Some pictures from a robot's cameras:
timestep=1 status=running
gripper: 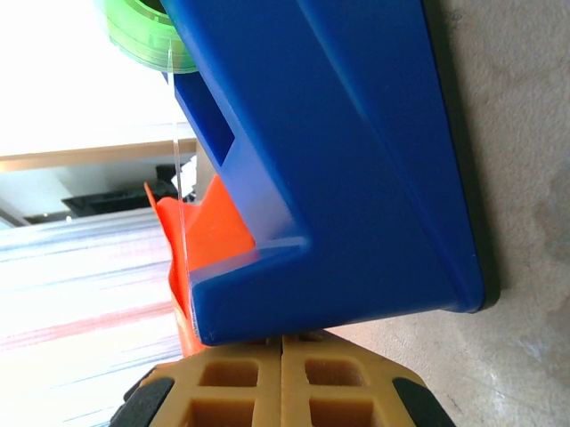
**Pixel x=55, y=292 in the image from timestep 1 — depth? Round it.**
Pixel x=55, y=292 in the image from timestep 1 has a depth from the camera of 84 centimeters.

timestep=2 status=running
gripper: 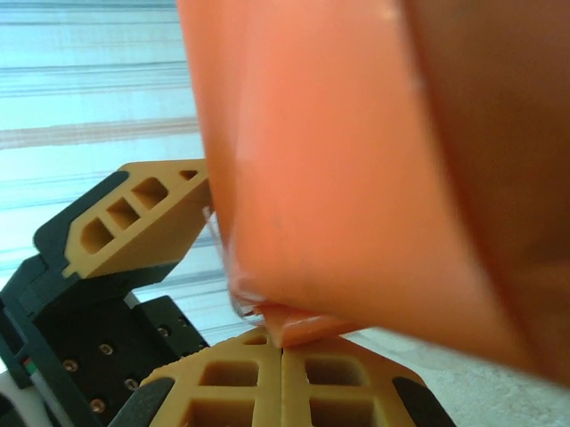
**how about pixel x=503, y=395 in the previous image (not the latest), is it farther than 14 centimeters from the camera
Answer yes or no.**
no

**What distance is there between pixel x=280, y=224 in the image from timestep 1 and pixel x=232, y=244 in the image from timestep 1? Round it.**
Straight-line distance, pixel x=280, y=224 in the image from timestep 1 to pixel x=232, y=244 in the image from timestep 1: 23 centimeters.

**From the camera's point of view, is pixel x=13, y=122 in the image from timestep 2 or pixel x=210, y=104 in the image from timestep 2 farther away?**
As for pixel x=210, y=104 in the image from timestep 2 and pixel x=13, y=122 in the image from timestep 2, the farther away is pixel x=13, y=122 in the image from timestep 2.

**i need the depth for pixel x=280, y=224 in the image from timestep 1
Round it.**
The range from the camera to pixel x=280, y=224 in the image from timestep 1 is 8 centimeters.

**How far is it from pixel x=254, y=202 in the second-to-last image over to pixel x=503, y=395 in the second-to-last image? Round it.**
The distance separating pixel x=254, y=202 in the second-to-last image and pixel x=503, y=395 in the second-to-last image is roughly 8 centimeters.

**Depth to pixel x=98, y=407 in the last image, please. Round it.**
The image puts pixel x=98, y=407 in the last image at a depth of 11 centimeters.

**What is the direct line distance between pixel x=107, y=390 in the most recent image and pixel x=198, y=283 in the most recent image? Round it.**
Pixel x=107, y=390 in the most recent image and pixel x=198, y=283 in the most recent image are 59 centimeters apart.

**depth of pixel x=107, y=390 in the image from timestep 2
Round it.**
The camera is separated from pixel x=107, y=390 in the image from timestep 2 by 11 centimeters.

